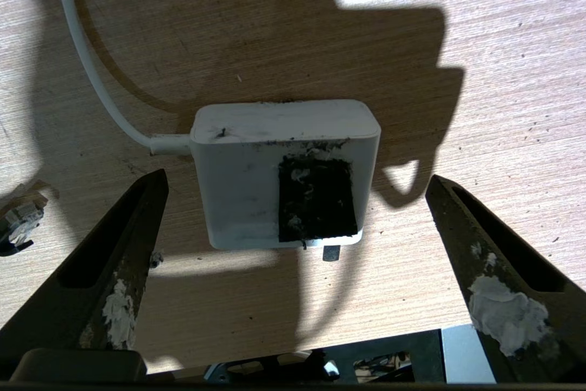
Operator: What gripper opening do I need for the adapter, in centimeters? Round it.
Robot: About 5 centimeters, judging by the image.
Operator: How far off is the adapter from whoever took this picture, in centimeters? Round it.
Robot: Depth: 11 centimeters.
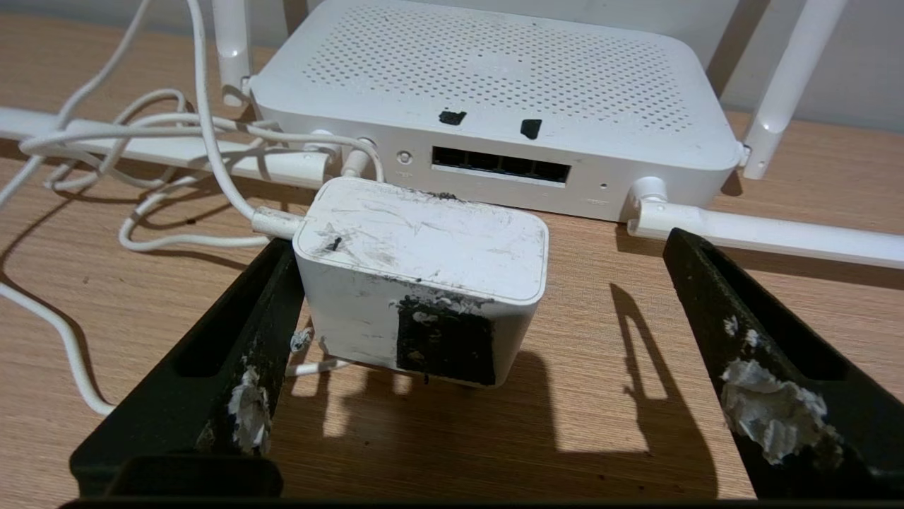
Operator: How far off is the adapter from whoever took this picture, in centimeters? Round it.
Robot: Depth: 9 centimeters.
